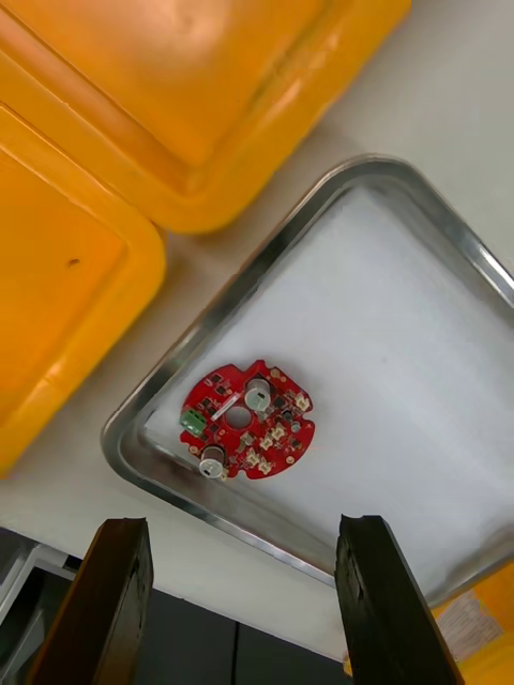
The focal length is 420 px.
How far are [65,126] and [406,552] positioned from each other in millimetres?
410

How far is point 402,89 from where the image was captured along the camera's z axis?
21.9 centimetres

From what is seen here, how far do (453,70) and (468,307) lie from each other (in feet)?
0.455

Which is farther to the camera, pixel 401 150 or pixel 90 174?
pixel 401 150

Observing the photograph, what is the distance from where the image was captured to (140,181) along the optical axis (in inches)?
6.52

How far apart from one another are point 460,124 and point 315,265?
0.109 m

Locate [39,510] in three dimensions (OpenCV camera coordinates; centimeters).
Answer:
(-16.3, 13.9, 32.6)

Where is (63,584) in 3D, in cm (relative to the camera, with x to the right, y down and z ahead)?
(-26.3, 36.3, 59.8)

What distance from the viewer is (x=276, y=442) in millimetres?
292

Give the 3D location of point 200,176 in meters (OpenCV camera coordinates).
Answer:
(-0.022, -0.073, 0.197)

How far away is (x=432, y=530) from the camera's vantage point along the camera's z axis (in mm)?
364

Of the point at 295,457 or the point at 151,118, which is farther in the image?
the point at 295,457

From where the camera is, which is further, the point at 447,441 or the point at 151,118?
the point at 447,441

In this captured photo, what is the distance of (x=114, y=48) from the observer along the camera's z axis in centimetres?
19.9

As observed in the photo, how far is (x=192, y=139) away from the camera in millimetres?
220

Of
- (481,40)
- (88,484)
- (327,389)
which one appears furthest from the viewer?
(88,484)

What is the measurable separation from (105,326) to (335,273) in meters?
0.139

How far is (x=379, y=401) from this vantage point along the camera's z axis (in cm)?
30.1

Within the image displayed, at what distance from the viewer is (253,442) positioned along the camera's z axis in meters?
0.294

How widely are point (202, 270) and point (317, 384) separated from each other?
0.367 feet

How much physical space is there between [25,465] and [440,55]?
0.368 m

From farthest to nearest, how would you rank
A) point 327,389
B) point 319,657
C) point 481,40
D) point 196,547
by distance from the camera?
1. point 319,657
2. point 196,547
3. point 327,389
4. point 481,40

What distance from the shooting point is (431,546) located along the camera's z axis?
1.221ft
